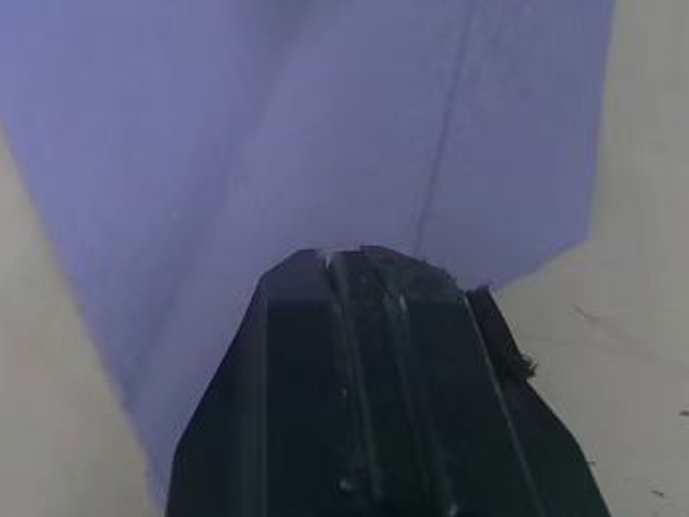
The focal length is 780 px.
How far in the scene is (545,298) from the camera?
0.104 m

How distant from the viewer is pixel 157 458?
0.090 m

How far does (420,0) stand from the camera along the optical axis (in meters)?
0.118

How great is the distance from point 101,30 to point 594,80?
0.073 m

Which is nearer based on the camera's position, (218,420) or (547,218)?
(218,420)

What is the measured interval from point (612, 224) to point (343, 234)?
3.6cm

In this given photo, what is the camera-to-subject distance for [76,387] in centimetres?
9.4

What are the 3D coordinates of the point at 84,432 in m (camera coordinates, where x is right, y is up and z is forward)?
(-0.031, -0.021, 0.093)

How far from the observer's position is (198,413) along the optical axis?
7.0 cm

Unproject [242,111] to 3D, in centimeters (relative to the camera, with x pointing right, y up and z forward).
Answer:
(-1.5, 2.1, 11.0)

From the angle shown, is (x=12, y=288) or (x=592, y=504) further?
(x=12, y=288)

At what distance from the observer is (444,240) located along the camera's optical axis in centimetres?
10.3

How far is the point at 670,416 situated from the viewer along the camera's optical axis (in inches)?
3.83

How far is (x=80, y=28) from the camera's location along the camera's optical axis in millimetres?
113

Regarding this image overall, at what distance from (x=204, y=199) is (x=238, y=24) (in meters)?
0.030

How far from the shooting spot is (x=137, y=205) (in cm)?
10.3

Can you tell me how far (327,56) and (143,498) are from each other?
6.6cm

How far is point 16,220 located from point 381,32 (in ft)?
0.195

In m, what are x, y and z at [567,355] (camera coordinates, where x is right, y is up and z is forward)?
(0.028, -0.012, 0.100)

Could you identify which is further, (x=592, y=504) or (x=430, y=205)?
(x=430, y=205)

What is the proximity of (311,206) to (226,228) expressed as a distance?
12 mm
